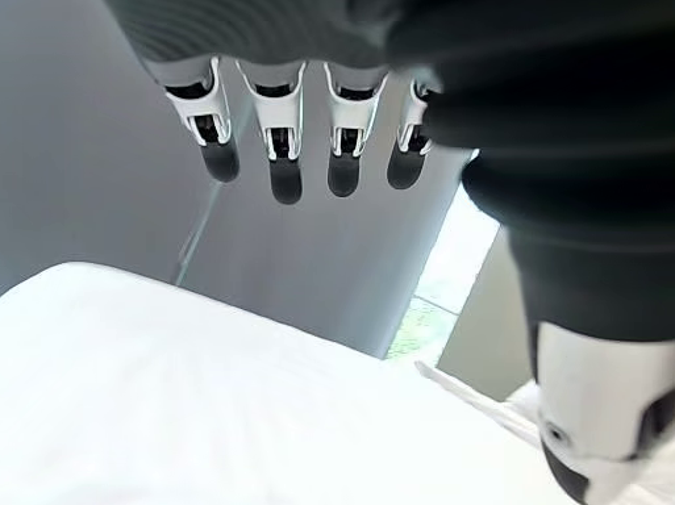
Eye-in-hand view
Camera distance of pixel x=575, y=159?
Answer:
Approximately 63 mm.
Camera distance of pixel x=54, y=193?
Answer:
Approximately 979 mm.
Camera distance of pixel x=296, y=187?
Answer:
Approximately 203 mm.
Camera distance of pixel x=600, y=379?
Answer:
Approximately 86 mm.
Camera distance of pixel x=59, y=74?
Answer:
Approximately 929 mm.
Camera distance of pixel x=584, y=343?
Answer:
Approximately 83 mm.
